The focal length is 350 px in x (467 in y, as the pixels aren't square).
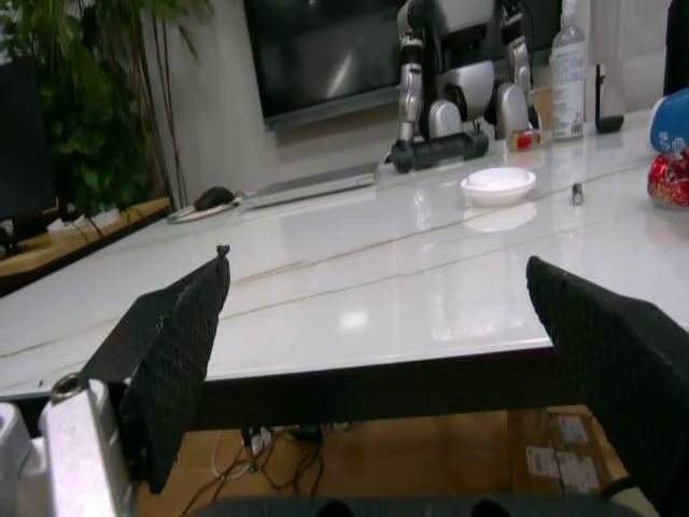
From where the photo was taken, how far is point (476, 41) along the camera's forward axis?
103.1cm

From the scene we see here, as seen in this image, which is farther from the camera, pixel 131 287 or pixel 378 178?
pixel 378 178

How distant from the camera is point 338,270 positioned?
357 mm

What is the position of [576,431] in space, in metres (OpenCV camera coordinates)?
(0.622, 0.341, 0.915)

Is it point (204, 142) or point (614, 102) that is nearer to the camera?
point (614, 102)

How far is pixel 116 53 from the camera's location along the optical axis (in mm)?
2464

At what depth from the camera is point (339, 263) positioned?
0.376 meters

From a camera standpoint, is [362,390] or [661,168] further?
[661,168]

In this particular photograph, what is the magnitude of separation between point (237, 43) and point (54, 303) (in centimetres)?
247.4

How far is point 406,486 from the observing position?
3.766 ft

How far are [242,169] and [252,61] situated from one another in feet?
2.009

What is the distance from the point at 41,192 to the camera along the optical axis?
1122 mm

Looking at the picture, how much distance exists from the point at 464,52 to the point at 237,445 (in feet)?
4.570

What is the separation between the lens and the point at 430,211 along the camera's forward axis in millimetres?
472

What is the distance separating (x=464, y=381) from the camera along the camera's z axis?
0.221 meters

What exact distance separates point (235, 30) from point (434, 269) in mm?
2724

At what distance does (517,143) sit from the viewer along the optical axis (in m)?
0.706

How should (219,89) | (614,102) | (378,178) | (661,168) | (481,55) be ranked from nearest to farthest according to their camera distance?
(661,168) < (378,178) < (481,55) < (614,102) < (219,89)

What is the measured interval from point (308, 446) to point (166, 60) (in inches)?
89.04

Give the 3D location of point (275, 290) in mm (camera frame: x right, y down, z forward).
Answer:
(-68, 23, 352)

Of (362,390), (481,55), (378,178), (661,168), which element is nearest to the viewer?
(362,390)

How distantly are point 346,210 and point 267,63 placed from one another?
2.205 meters

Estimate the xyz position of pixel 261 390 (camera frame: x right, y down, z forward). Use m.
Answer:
(-0.057, 0.069, 0.246)
